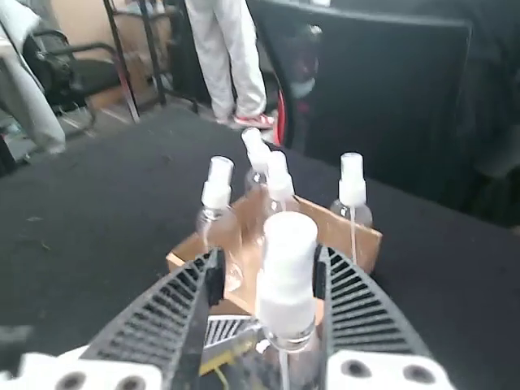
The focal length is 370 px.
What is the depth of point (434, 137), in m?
0.578
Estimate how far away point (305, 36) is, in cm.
64.0
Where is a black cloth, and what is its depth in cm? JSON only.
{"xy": [94, 215], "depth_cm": 46.3}
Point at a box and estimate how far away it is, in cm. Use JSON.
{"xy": [333, 227], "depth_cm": 36.1}
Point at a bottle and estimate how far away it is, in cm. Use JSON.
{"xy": [217, 223], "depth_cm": 30.7}
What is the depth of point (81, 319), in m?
0.352
